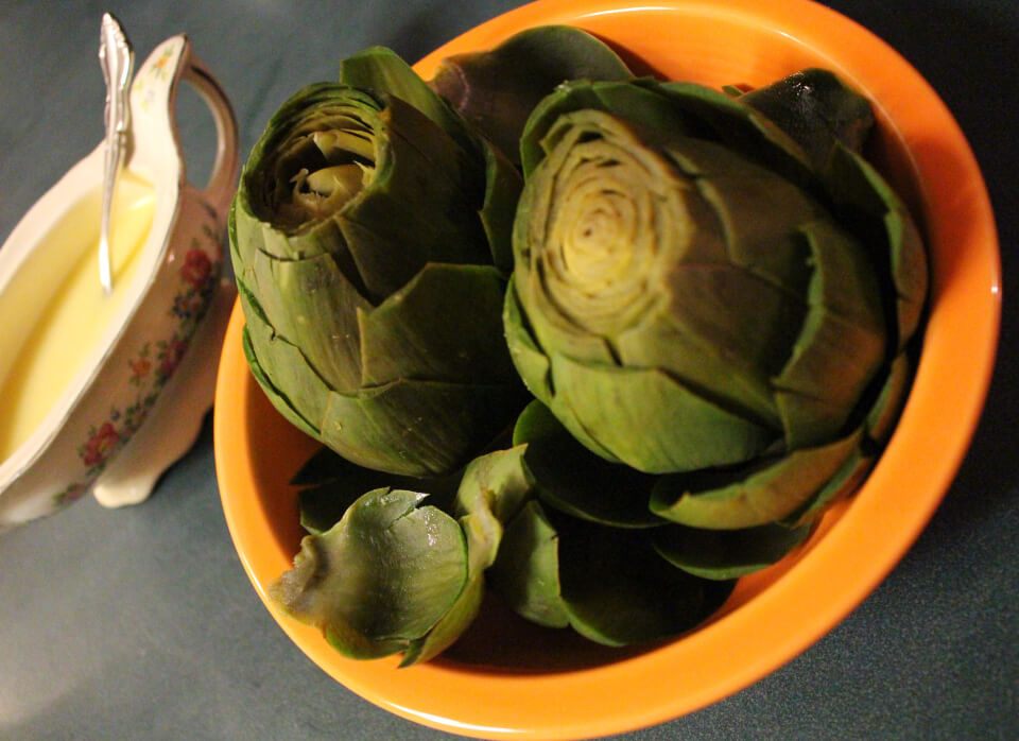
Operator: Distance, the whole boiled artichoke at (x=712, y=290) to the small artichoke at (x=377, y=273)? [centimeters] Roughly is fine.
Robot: 9
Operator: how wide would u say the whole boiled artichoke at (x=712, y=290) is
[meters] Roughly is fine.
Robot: 0.10
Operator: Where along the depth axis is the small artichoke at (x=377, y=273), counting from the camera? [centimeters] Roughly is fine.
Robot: 29
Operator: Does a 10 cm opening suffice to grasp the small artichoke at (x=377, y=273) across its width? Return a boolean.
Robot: true
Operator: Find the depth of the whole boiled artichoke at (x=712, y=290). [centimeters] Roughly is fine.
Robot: 24
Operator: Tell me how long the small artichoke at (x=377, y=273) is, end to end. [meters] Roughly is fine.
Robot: 0.10
